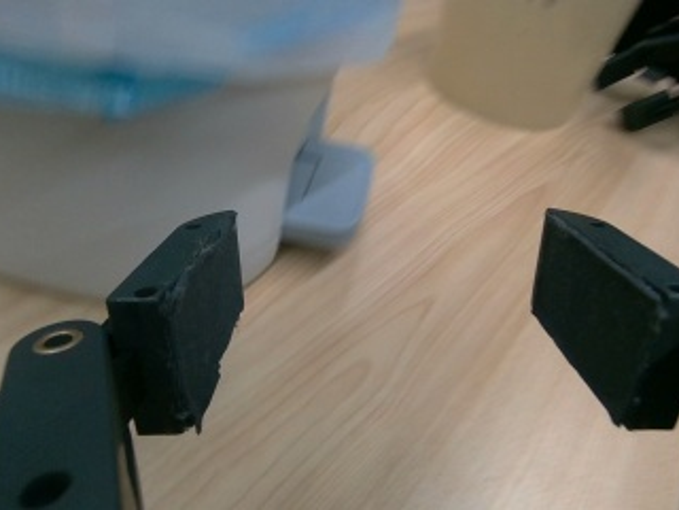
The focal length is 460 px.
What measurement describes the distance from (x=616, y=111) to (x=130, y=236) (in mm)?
438

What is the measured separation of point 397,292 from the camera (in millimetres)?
223

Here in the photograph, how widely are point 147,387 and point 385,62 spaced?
38.9cm

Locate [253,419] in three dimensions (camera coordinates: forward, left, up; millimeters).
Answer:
(171, 31, -61)

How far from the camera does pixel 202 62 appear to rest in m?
0.104

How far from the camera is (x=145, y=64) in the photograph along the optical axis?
0.102m

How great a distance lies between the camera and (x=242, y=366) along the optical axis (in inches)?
7.27

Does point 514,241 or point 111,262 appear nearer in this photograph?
point 111,262

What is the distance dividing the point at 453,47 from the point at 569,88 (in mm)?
93

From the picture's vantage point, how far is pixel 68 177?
0.143 metres

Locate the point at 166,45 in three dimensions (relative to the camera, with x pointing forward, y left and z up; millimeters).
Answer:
(99, 37, 45)

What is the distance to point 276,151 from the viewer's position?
0.163 meters

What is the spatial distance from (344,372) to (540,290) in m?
0.103

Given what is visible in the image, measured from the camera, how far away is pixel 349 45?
0.438 ft

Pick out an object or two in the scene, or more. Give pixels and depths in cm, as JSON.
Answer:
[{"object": "cooker", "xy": [102, 139], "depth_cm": 13.2}]

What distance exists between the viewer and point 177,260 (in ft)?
0.279

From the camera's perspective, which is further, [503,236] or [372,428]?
[503,236]

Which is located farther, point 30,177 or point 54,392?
point 30,177
